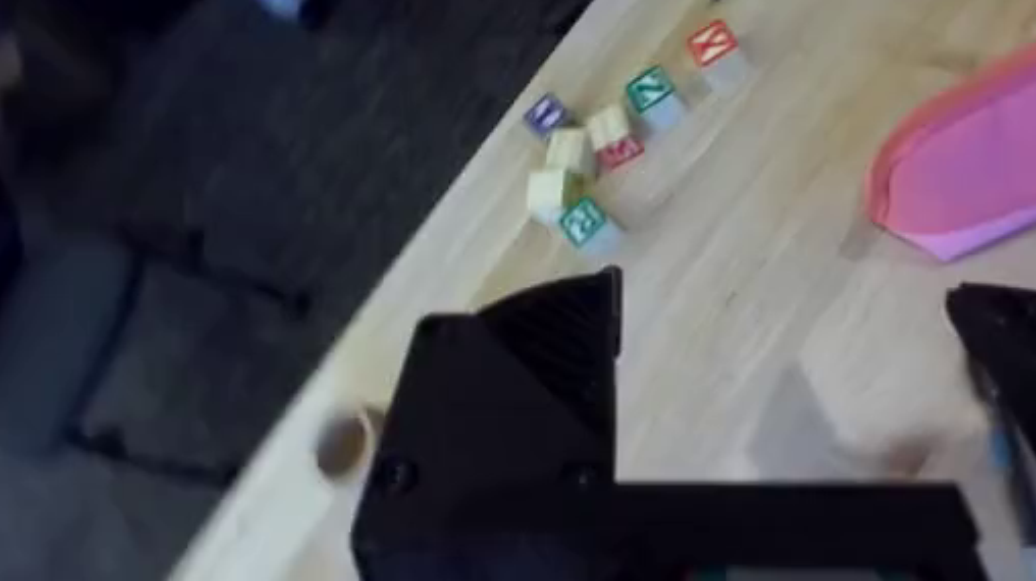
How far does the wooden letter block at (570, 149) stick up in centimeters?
Approx. 3.3 cm

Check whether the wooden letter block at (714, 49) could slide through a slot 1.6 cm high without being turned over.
No

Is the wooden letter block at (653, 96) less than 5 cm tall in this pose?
Yes

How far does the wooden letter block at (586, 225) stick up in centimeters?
Approx. 3.3 cm

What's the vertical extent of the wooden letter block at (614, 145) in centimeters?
Approx. 3.2 cm

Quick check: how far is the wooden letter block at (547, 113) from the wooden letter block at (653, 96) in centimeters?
Approx. 8.8 cm

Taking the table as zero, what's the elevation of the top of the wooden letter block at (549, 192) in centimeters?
Approx. 3.2 cm

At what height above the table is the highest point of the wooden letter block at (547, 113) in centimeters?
Approx. 3.4 cm

